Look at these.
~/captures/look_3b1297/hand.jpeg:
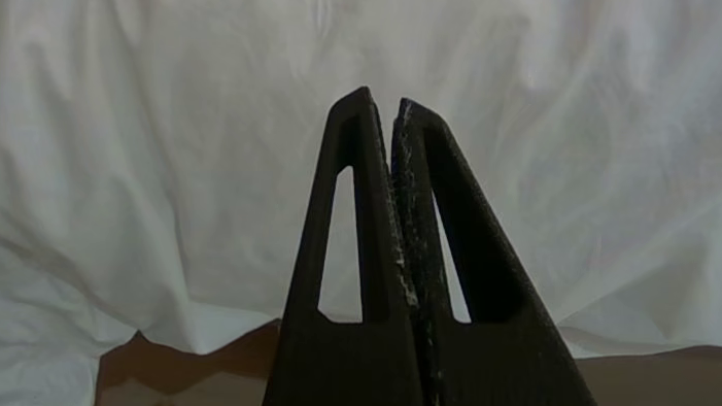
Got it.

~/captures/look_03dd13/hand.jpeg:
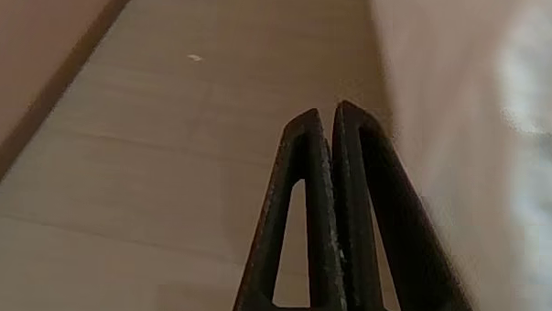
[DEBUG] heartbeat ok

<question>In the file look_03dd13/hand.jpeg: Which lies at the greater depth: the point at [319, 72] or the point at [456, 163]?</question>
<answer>point at [319, 72]</answer>
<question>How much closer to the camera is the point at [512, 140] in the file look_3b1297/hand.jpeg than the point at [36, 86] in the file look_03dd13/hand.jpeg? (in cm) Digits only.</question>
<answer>67.5</answer>
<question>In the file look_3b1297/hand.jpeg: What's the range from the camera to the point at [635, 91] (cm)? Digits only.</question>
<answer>32.3</answer>
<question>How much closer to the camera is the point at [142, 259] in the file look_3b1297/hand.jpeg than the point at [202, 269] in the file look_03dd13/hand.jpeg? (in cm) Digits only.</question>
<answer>45.1</answer>
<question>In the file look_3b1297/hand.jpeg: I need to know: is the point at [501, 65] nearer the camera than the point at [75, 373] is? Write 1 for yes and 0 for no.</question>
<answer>1</answer>
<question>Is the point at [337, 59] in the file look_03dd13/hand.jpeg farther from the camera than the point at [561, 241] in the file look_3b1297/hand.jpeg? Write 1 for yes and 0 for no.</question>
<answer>1</answer>
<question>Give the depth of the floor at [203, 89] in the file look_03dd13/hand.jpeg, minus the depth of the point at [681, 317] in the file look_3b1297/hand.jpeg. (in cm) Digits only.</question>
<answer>71.7</answer>
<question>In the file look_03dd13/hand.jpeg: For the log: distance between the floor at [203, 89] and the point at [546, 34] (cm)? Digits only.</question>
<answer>80.4</answer>
